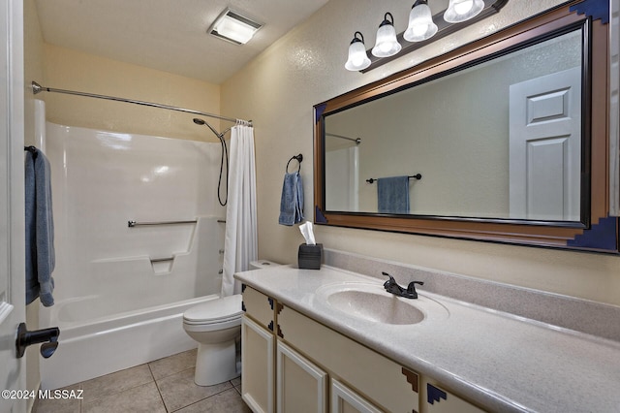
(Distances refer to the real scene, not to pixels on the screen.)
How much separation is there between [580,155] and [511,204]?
0.79 ft

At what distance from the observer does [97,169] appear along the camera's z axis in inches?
96.3

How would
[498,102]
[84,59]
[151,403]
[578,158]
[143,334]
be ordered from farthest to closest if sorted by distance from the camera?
[84,59] → [143,334] → [151,403] → [498,102] → [578,158]

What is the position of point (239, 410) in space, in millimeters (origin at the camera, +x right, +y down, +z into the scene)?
(-417, 1211, 1641)

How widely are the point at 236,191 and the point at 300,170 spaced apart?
68 centimetres

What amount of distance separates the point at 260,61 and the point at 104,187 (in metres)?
1.79

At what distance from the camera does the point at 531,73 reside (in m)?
0.99

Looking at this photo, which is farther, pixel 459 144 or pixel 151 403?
pixel 151 403

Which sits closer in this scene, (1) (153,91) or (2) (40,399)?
(2) (40,399)

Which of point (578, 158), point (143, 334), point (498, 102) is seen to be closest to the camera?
point (578, 158)

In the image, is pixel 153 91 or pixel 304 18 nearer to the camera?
pixel 304 18

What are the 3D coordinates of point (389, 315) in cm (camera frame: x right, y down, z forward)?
(36, 49, 124)

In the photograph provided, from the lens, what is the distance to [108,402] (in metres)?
1.68

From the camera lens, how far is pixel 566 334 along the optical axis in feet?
2.82

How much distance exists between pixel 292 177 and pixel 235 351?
52.4 inches

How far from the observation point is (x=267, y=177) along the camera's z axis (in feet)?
7.89

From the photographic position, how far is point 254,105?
257 centimetres

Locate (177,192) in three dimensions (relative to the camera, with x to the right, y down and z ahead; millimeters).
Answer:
(-1367, -145, 2857)

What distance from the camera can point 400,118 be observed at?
1418 millimetres

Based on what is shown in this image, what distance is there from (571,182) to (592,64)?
363mm

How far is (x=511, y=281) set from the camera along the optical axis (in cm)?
103

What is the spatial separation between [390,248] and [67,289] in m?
2.55

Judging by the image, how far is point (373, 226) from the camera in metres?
1.51
